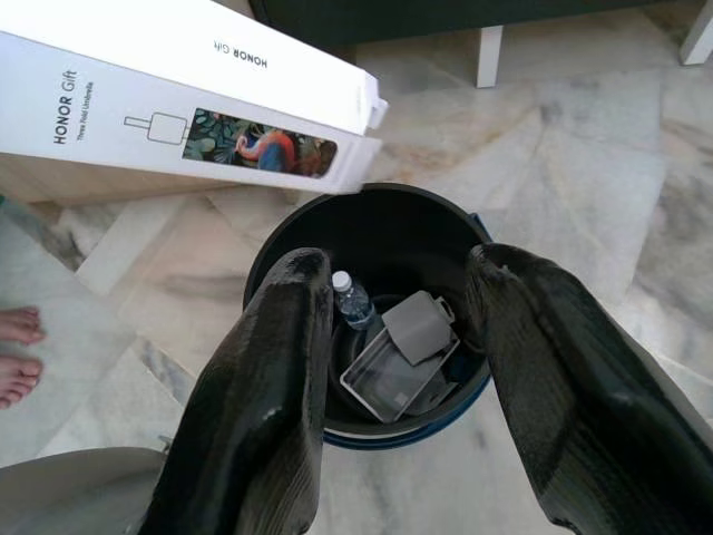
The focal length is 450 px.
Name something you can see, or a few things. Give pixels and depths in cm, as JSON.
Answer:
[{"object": "grey tray", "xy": [391, 369], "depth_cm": 73.5}, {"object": "small bottle", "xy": [354, 300], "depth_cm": 70.6}]

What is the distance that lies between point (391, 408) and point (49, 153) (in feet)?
1.944

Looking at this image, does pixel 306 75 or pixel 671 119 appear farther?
pixel 671 119

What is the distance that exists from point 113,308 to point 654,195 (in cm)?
106.4

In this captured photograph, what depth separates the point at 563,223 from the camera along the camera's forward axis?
82.1 centimetres

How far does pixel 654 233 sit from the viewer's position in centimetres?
78.7

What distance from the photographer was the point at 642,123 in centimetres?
88.4

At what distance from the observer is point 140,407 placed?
2.662 feet

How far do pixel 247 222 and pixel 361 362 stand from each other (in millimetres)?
390

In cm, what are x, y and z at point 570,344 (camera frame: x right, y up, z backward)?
(3.0, -1.2, -6.0)

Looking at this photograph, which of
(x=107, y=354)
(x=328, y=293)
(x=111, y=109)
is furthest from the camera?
(x=107, y=354)

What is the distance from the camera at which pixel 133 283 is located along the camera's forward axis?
92.4 cm

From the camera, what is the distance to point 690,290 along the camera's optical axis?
73.5 centimetres

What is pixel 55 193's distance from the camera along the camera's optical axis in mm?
929

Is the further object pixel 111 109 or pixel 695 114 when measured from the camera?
pixel 695 114

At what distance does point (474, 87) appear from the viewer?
989mm

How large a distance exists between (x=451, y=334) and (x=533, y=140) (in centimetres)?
45.6

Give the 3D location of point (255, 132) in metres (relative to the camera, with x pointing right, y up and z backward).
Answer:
(-0.065, 0.087, -0.313)
